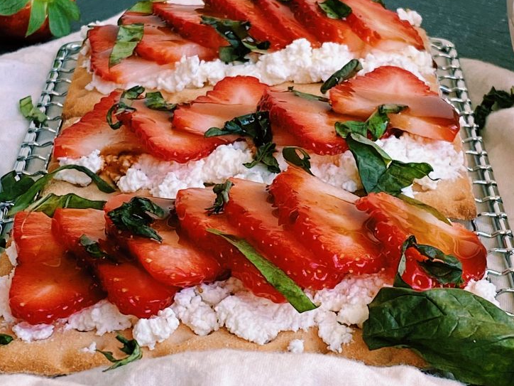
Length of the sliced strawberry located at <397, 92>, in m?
0.041 meters end to end.
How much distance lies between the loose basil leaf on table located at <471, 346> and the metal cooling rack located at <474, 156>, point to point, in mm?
I get 110 millimeters.
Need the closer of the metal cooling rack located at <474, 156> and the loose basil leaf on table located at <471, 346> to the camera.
That's the loose basil leaf on table.
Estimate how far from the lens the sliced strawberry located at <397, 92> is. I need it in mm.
439 millimeters, roughly.
